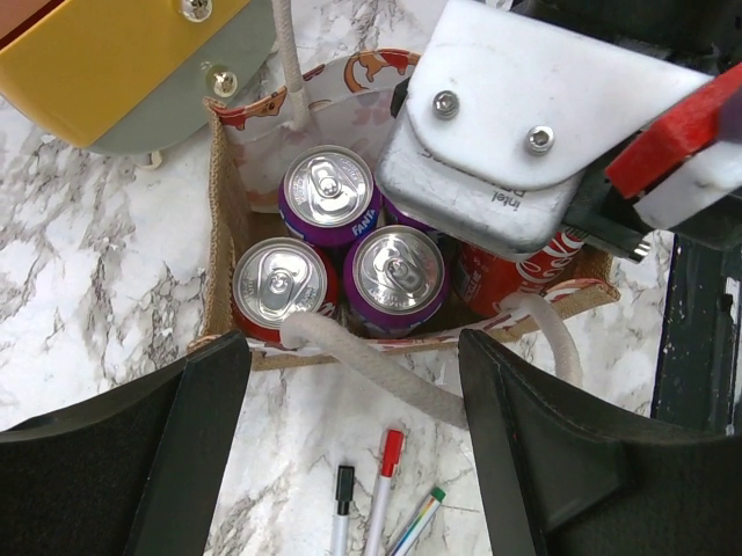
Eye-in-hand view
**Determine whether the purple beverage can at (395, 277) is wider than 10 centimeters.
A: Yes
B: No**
B: No

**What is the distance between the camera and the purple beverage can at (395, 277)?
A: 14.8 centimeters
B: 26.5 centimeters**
B: 26.5 centimeters

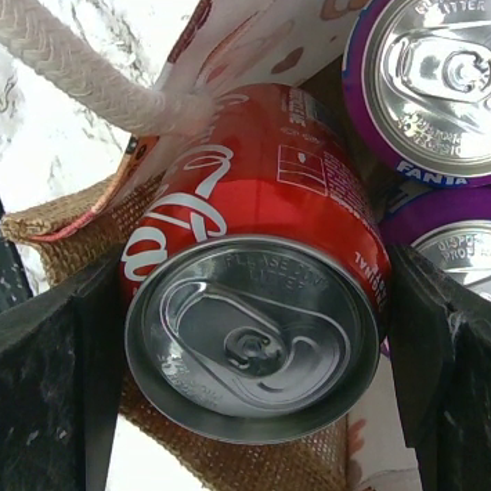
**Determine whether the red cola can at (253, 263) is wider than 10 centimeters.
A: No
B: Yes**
A: No

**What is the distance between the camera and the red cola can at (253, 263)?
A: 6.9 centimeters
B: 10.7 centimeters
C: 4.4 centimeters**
B: 10.7 centimeters

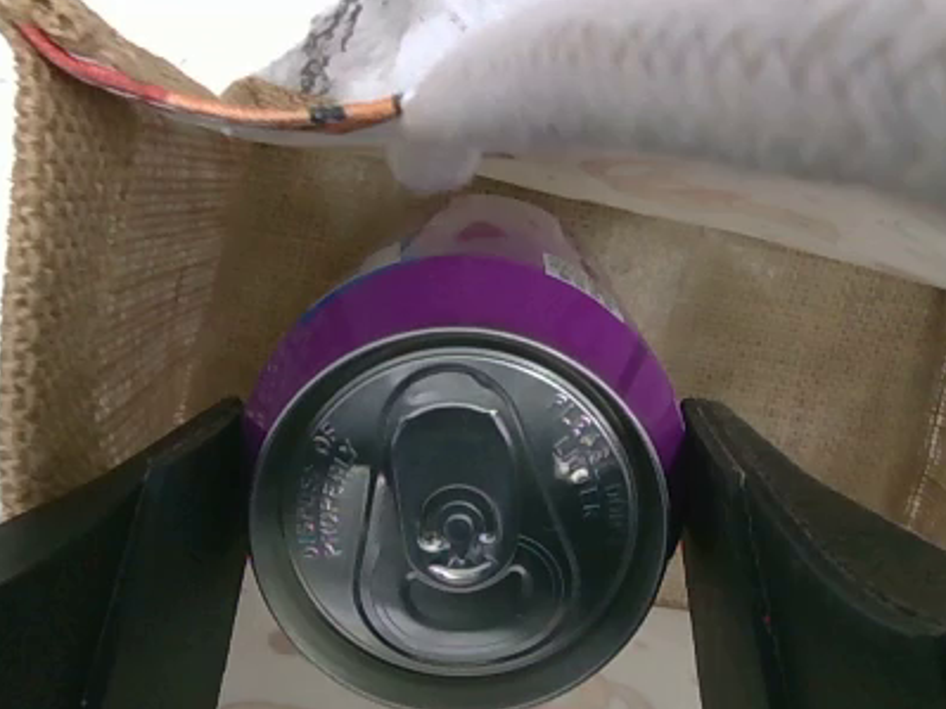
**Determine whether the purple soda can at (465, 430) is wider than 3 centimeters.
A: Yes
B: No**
A: Yes

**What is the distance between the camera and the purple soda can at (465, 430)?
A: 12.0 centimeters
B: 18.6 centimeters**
A: 12.0 centimeters

